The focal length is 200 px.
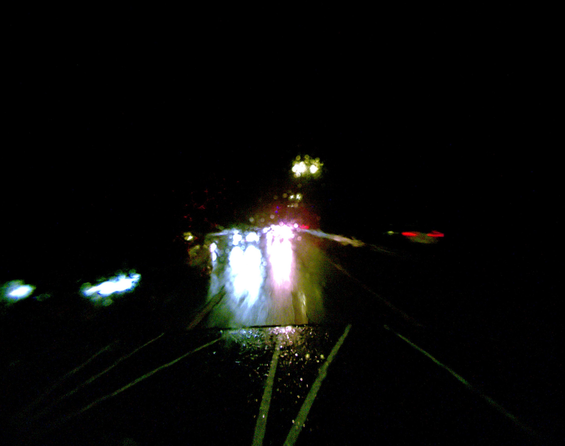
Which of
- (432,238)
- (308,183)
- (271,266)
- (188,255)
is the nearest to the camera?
(188,255)

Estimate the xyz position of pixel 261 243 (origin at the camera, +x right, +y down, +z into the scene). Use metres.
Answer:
(-2.06, 1.69, 18.23)

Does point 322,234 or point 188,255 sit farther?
point 322,234

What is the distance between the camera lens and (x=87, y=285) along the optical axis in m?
3.11

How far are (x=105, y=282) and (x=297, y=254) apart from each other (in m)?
8.81

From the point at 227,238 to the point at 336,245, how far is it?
17704 mm

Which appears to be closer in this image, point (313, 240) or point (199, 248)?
point (199, 248)

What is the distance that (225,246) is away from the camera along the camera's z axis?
16562mm

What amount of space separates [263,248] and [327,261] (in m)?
6.48

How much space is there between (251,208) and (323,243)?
3975 cm

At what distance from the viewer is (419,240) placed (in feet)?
31.1

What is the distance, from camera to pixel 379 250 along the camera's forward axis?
23.3 ft

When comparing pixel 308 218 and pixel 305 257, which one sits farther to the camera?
pixel 308 218

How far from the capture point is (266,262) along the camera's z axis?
9.20m

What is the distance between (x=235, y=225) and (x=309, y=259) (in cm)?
4728

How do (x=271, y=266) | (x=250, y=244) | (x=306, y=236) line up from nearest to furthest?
(x=271, y=266)
(x=250, y=244)
(x=306, y=236)

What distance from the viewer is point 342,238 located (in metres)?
13.4

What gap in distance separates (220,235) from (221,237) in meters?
2.85

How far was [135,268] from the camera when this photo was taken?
3784 millimetres

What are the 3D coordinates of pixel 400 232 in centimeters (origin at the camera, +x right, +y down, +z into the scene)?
(651, 42, 1099)

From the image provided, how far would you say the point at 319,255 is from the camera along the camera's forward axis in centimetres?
1035

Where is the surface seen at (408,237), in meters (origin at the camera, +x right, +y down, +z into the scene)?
(6.49, 0.62, 10.31)

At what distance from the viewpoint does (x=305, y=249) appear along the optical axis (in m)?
13.2
